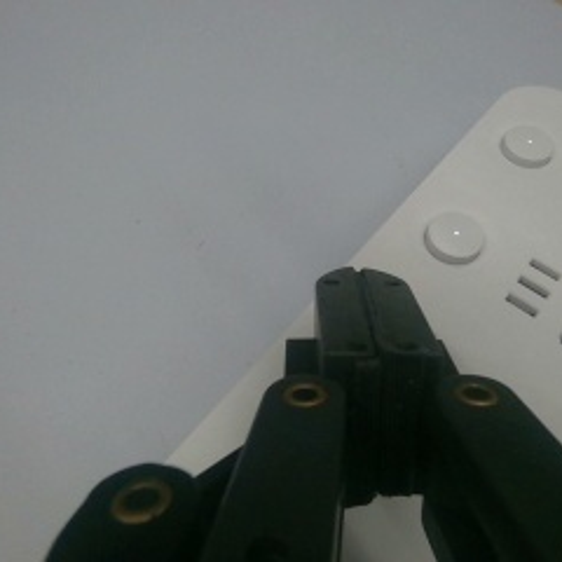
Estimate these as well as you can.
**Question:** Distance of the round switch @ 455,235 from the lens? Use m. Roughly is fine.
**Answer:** approximately 0.13m

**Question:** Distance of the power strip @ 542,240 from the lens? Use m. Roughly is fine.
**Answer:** approximately 0.13m

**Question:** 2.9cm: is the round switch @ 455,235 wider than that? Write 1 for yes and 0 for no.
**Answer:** 0

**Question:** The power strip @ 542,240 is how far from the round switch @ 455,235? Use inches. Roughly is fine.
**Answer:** approximately 1in

